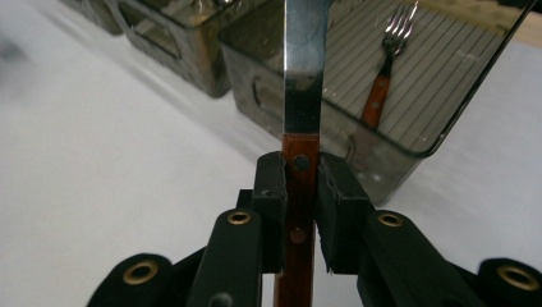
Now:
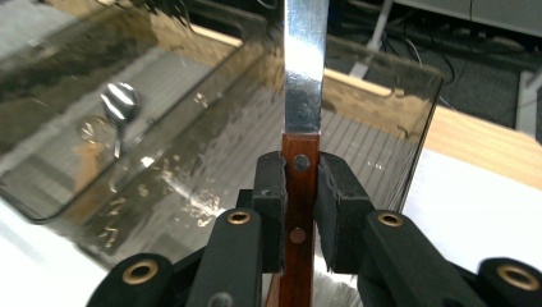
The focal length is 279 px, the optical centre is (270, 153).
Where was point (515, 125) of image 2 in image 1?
out of view
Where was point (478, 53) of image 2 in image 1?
out of view
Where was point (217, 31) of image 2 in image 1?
out of view
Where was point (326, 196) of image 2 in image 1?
on the gripper
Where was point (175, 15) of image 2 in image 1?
out of view
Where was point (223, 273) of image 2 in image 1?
on the gripper
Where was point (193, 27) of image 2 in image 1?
out of view
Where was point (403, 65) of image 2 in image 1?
out of view
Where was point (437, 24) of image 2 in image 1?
out of view
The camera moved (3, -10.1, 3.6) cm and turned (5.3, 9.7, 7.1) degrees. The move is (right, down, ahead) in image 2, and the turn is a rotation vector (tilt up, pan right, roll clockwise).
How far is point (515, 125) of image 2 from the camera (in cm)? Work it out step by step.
In image 1: out of view, so can't triangulate
Estimated depth ≈ 113.6 cm
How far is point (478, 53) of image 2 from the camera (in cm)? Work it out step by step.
In image 1: out of view, so can't triangulate
Estimated depth ≈ 142.2 cm
